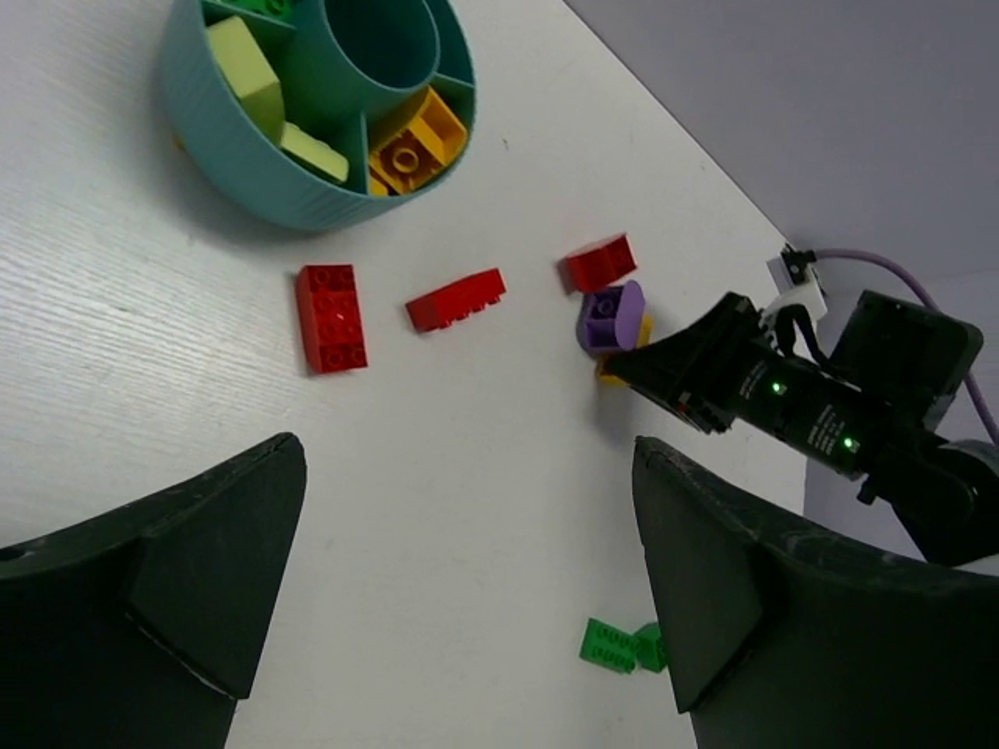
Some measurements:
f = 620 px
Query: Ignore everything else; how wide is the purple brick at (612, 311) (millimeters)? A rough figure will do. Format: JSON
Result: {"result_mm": 57}
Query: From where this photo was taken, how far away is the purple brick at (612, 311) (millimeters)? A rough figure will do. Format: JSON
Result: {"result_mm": 509}
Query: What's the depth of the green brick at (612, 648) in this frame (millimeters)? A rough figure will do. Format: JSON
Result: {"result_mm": 516}
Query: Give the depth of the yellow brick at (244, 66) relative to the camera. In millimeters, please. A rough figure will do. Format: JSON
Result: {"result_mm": 260}
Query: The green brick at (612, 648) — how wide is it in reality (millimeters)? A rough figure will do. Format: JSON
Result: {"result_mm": 33}
